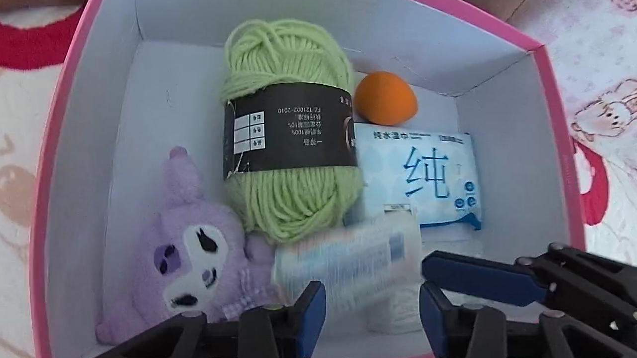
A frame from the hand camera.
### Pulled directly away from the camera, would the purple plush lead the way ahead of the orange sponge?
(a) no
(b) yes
a

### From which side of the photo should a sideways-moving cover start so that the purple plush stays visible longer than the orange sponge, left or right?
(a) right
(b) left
a

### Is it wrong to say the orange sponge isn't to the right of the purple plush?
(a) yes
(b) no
a

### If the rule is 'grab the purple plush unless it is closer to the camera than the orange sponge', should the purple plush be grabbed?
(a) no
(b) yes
a

